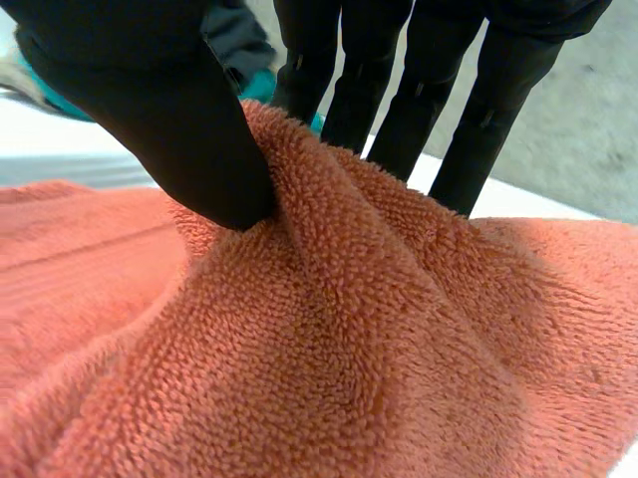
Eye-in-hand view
- the spot at pixel (360, 31) vs the spot at pixel (613, 205) farther: The spot at pixel (613, 205)
- distant one of the spot at pixel (464, 130), the spot at pixel (581, 128): The spot at pixel (581, 128)
- the spot at pixel (573, 69) z distance from camera: 493 millimetres
- distance from the spot at pixel (573, 69) to the spot at pixel (59, 171): 583 millimetres
